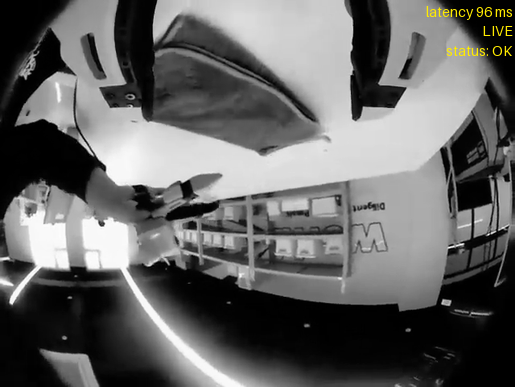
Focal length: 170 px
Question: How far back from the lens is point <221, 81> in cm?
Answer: 17 cm.

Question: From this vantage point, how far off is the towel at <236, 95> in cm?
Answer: 21 cm.

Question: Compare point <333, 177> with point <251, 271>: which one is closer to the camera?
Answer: Point <333, 177>.

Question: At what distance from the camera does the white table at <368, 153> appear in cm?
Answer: 47 cm.

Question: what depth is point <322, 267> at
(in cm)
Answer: 235 cm.

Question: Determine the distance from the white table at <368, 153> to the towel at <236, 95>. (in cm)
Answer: 50 cm.

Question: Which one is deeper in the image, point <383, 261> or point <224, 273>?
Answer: Point <224, 273>.

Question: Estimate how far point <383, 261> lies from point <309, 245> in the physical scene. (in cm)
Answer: 130 cm.

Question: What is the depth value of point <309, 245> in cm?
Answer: 212 cm.

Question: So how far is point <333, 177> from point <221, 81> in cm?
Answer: 85 cm.

